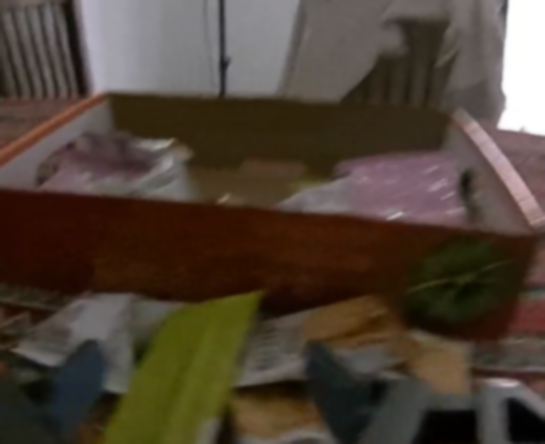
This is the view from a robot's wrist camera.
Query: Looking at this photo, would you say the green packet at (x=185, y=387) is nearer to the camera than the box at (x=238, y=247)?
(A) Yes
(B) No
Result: A
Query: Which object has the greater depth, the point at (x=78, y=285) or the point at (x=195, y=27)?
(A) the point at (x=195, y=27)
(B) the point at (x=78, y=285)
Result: A
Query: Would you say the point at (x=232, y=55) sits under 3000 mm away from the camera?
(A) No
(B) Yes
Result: B
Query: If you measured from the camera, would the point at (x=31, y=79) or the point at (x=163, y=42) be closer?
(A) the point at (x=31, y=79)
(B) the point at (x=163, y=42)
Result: A
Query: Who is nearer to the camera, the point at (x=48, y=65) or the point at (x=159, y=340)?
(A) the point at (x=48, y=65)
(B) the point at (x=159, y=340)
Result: B
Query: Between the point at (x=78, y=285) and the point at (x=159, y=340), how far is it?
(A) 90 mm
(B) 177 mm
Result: A
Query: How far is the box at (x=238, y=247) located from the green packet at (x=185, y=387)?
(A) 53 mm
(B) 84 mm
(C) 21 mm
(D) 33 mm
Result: B
